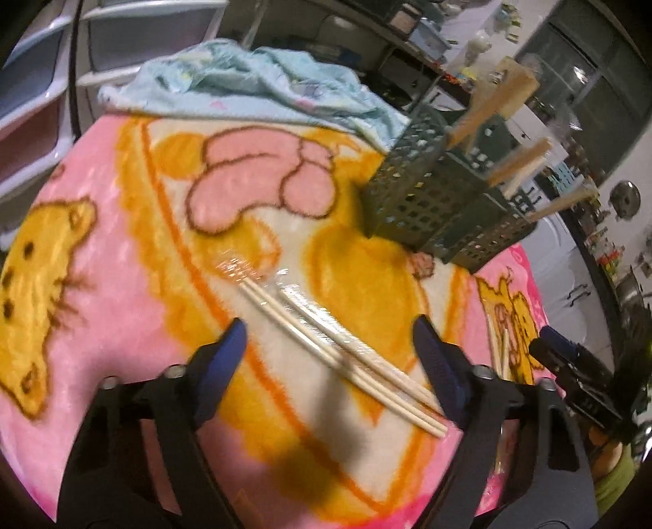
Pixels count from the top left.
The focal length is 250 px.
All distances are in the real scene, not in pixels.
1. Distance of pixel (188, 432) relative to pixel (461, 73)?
211.6 centimetres.
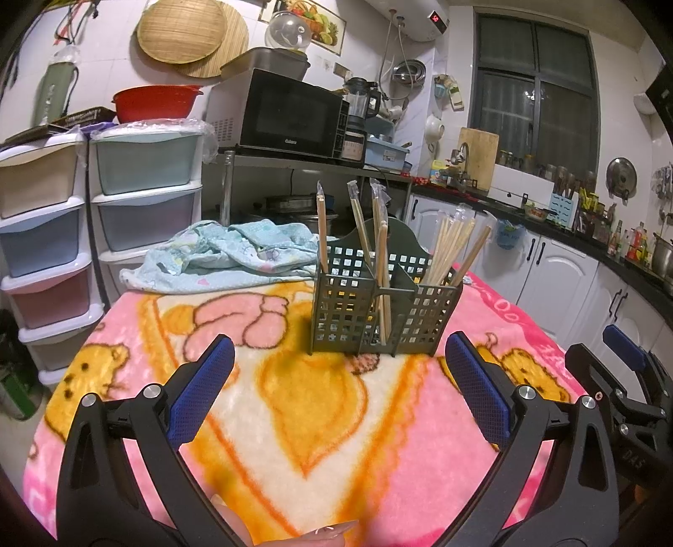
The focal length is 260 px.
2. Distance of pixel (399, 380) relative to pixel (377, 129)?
143.5 centimetres.
